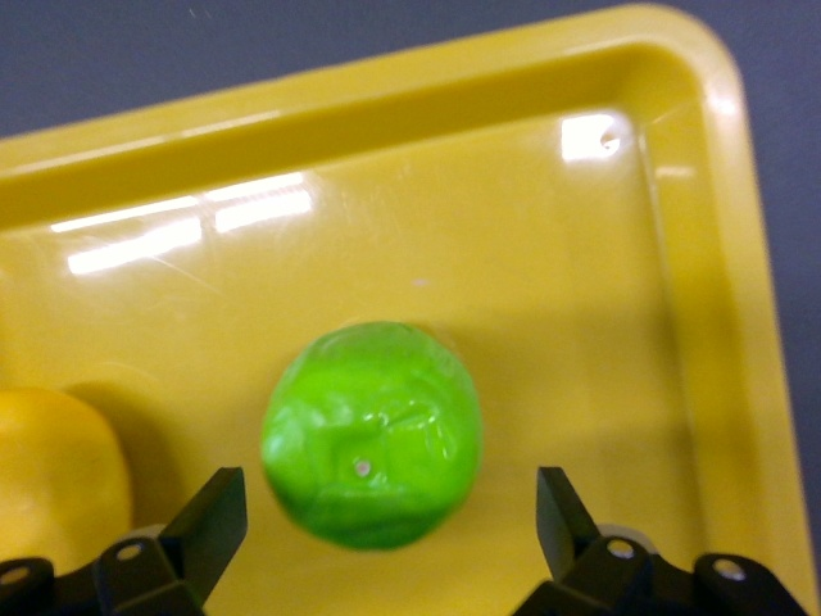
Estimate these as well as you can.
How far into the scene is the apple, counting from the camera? 138 millimetres
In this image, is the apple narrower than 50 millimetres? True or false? False
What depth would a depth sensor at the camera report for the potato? 161 millimetres
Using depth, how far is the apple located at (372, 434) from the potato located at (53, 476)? 111 millimetres
